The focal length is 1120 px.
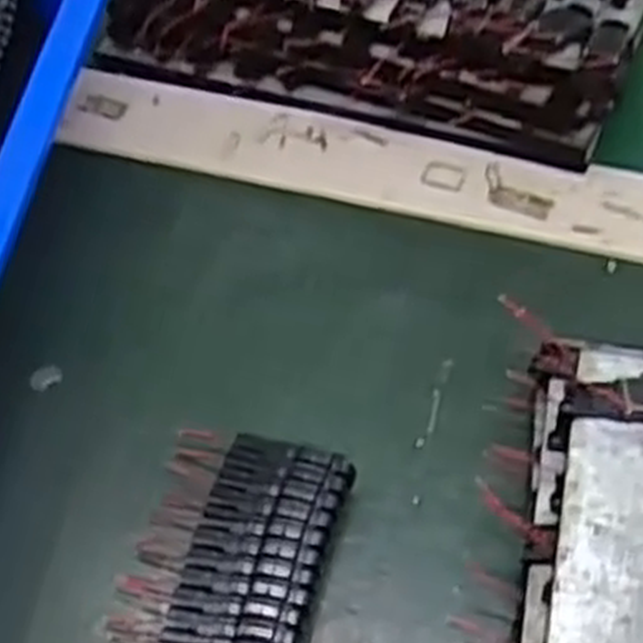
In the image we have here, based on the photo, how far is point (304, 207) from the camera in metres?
0.41

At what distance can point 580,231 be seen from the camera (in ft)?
1.32

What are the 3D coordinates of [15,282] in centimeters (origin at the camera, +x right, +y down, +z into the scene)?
(-10.5, -1.3, 38.8)

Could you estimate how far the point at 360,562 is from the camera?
32.9 cm

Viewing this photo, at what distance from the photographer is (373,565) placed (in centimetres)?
32.7

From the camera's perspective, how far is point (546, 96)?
1.334 feet

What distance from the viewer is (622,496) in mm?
307

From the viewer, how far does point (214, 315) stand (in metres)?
0.39

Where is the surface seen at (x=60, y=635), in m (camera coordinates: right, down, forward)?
(-0.075, 0.090, 0.312)

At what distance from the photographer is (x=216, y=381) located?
14.73 inches

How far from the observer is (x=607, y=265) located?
15.54 inches

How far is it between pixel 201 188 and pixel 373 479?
136 millimetres

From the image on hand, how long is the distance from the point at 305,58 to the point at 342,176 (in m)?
0.05

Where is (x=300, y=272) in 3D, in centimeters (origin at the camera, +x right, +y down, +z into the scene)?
(-0.7, -1.7, 39.9)

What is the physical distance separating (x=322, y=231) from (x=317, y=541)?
0.433 feet

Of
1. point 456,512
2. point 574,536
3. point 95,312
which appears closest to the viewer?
point 574,536

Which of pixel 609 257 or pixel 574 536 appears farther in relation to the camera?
pixel 609 257

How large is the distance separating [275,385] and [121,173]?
4.17 inches

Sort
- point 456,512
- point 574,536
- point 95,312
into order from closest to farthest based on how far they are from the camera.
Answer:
point 574,536
point 456,512
point 95,312

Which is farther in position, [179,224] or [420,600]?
[179,224]

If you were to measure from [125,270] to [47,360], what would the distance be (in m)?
0.04

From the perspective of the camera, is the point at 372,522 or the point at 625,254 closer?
the point at 372,522

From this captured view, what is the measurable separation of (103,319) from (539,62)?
0.17 metres
